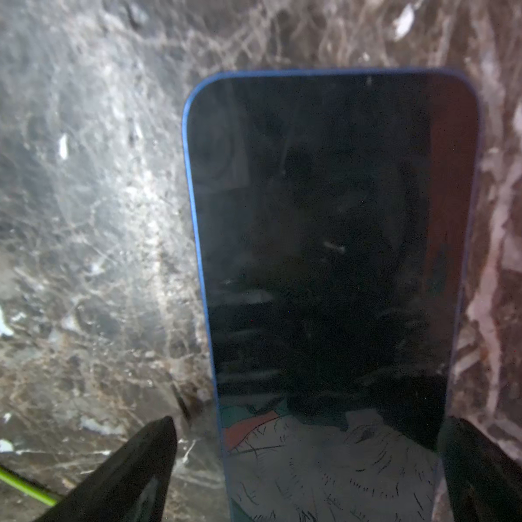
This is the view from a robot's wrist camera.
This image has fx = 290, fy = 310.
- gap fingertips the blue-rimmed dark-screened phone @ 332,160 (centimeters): 8.0
